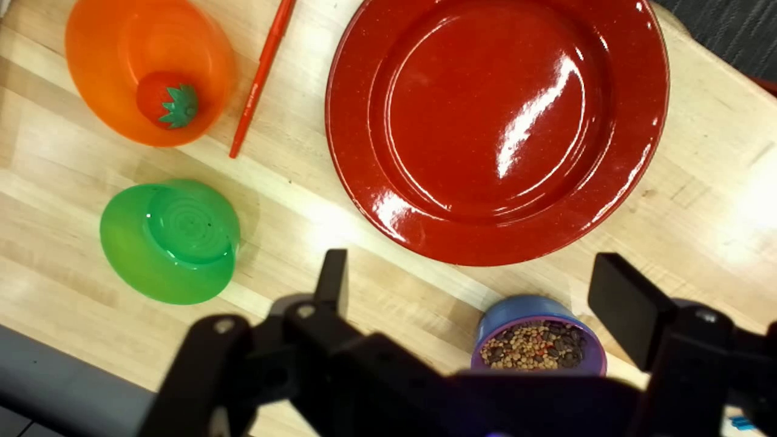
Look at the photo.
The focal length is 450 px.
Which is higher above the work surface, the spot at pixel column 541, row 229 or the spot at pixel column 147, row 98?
spot at pixel column 147, row 98

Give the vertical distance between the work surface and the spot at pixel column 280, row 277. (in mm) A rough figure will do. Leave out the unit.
0

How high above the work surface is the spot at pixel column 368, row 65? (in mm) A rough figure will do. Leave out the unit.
18

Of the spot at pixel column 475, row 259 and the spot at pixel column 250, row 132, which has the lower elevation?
spot at pixel column 250, row 132

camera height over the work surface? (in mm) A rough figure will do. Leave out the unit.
378

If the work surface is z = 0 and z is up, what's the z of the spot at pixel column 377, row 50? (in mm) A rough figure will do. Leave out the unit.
17

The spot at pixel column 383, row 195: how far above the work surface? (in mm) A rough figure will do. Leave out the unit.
20

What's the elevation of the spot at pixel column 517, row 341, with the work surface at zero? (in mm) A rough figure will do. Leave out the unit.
27

